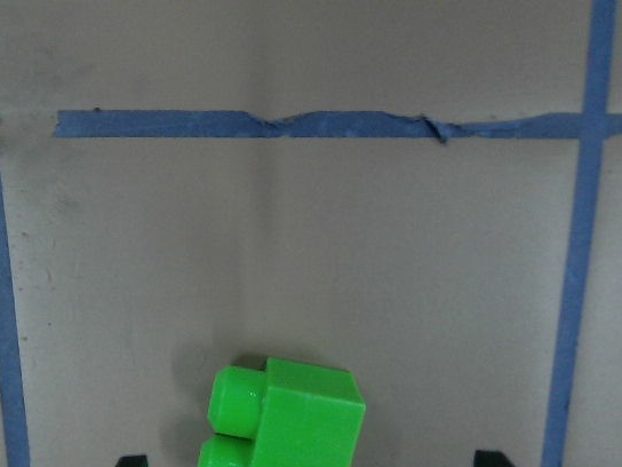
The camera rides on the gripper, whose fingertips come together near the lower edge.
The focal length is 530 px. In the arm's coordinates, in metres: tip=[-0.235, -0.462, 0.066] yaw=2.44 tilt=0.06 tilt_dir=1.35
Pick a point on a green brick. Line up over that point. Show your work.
Green brick: pixel (285, 420)
Spot straight below the gripper: (298, 413)
Gap right in the image ≈ -0.004 m
Gap up in the image ≈ -0.002 m
Image right, in the arm's axes = (cos(yaw), sin(yaw)) = (cos(2.44), sin(2.44)) = (-0.764, 0.645)
Image up, in the arm's axes = (-sin(yaw), cos(yaw)) = (-0.645, -0.764)
Move = gap right * image right + gap up * image up = -0.004 * (-0.764, 0.645) + (-0.002) * (-0.645, -0.764) = (0.004, -0.001) m
New position = tip + move = (-0.235, -0.462) + (0.004, -0.001) = (-0.231, -0.463) m
Length of the move = sqrt(0.004^2 + (-0.001)^2) = 0.004 m
Lined up before moving (within 0.02 m)? 0.004 < 0.02, so yes
